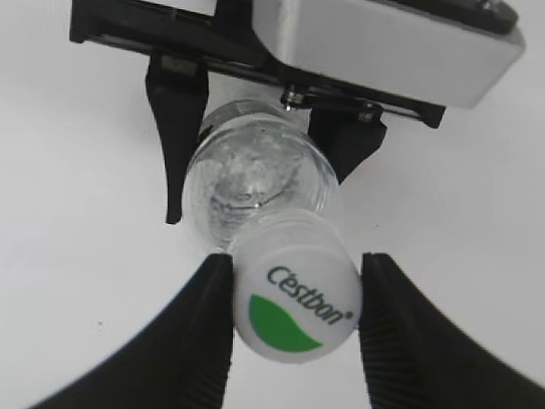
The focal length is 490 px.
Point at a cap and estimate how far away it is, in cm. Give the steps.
Position in the image: (295, 305)
Opposite edges: (293, 208), (299, 363)
Size in the image = √((299 − 293)² + (363 − 208)²) = 155 px
True size ≈ 4.0 cm
Distance from the camera = focal length × true size ÷ size in the image = 490 × 4.0 ÷ 155 = 12.6 cm
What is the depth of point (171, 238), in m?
0.305
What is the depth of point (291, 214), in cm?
13.3
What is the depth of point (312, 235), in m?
0.119
